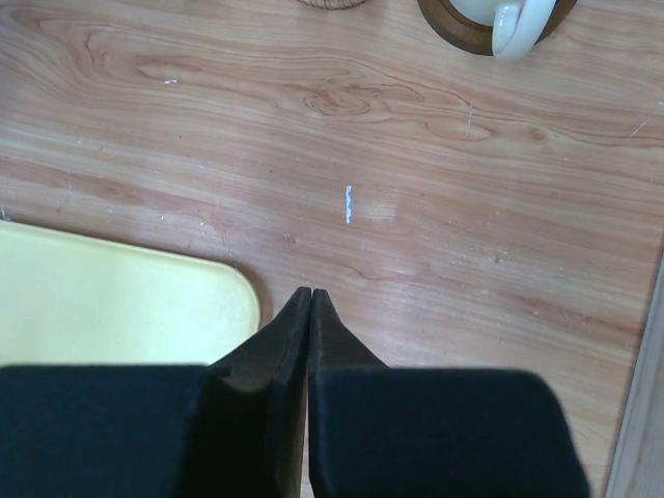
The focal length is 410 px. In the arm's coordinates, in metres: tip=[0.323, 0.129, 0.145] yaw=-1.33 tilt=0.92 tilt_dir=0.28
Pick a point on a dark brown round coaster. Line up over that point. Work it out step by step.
Dark brown round coaster: pixel (464, 33)
Where the gripper would land: (330, 284)
Offset right in the picture ≈ 0.091 m
Offset up in the picture ≈ 0.168 m
Picture right, in the arm's axes = (cos(yaw), sin(yaw)) = (cos(-1.33), sin(-1.33)) = (0.238, -0.971)
Picture up, in the arm's axes = (-sin(yaw), cos(yaw)) = (0.971, 0.238)
Move = offset right × picture right + offset up × picture up = 0.091 × (0.238, -0.971) + 0.168 × (0.971, 0.238) = (0.185, -0.048) m
Goal = tip + move = (0.323, 0.129) + (0.185, -0.048) = (0.508, 0.081) m
Length of the move = √(0.185² + (-0.048)²) = 0.191 m
Lined up before the move (within 0.02 m)? 0.191 ≥ 0.02, so no
